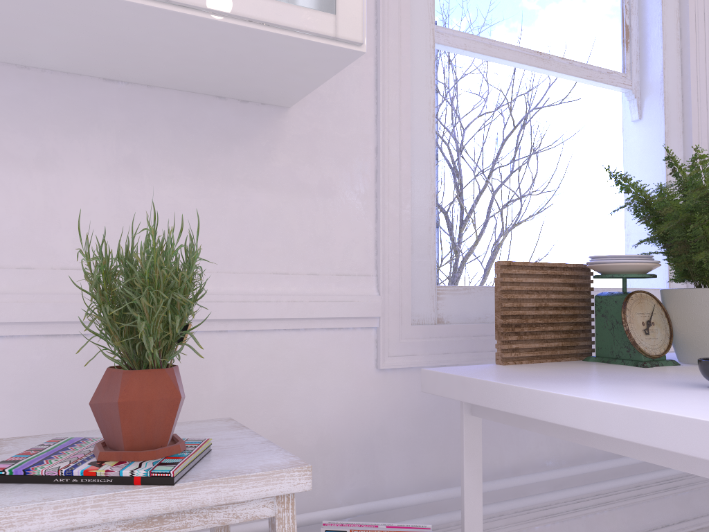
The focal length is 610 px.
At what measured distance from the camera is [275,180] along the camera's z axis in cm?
148

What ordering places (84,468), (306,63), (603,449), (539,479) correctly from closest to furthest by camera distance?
(84,468), (603,449), (306,63), (539,479)

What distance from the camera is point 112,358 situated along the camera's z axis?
0.87m

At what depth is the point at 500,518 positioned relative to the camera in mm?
1751

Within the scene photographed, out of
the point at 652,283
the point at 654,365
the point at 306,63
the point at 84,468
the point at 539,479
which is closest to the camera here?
the point at 84,468

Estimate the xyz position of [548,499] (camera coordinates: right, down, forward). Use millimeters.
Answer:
(553, 666, 1755)

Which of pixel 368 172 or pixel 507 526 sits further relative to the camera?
pixel 507 526

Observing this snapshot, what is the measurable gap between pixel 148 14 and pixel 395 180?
2.59 feet

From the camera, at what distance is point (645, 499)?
2021 mm

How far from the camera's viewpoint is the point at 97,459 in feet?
2.68

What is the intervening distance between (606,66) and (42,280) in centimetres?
203

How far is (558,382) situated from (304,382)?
63 centimetres

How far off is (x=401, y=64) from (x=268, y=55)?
0.59 m

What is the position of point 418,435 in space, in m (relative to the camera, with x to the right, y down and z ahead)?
(0.17, 0.45, 1.64)

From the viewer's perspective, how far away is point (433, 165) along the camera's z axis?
68.7 inches

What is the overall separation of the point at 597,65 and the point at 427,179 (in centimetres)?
99

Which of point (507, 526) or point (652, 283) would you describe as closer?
point (507, 526)

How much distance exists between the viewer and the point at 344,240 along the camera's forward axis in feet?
5.12

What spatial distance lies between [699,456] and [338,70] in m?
0.93

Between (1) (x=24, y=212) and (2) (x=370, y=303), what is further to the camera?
(2) (x=370, y=303)

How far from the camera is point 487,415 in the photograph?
4.16 feet

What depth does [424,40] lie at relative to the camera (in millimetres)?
1752

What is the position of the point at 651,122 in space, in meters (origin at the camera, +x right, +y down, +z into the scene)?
(1.11, -0.53, 2.29)
